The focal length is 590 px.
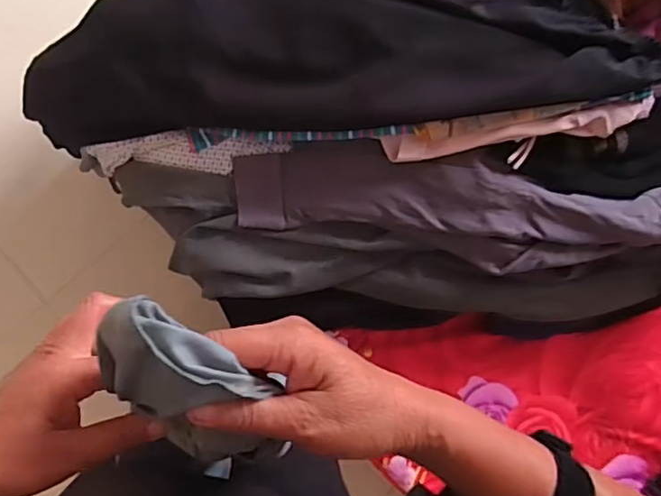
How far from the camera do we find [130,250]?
1.255 m

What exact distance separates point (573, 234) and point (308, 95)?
1.201 ft

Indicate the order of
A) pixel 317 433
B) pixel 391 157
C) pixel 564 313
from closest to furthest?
pixel 317 433, pixel 391 157, pixel 564 313

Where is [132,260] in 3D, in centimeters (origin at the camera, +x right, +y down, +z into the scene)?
(-44.3, 2.6, 125.7)

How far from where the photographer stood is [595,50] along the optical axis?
0.750m

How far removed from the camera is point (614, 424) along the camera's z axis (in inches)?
36.34

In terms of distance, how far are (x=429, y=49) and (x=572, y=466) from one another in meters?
0.529

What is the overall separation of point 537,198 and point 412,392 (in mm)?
510

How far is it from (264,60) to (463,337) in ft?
1.572

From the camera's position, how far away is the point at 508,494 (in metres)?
0.319

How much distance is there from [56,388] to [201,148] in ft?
1.753

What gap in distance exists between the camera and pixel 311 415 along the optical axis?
29.4cm

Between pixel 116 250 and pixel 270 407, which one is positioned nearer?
pixel 270 407

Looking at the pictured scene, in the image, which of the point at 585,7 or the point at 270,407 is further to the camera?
the point at 585,7

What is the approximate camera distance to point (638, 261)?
2.708 ft

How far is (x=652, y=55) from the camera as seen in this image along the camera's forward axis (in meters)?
0.775

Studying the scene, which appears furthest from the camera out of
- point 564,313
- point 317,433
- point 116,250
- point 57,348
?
point 116,250

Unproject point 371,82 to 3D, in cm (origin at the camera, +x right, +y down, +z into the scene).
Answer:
(4.5, -20.6, 73.9)

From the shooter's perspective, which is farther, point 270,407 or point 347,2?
point 347,2

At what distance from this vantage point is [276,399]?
0.970 feet

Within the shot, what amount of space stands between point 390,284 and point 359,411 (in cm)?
51.9

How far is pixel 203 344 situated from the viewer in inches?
10.85

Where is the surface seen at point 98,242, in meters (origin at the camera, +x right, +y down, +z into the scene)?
(-0.514, -0.013, 1.239)
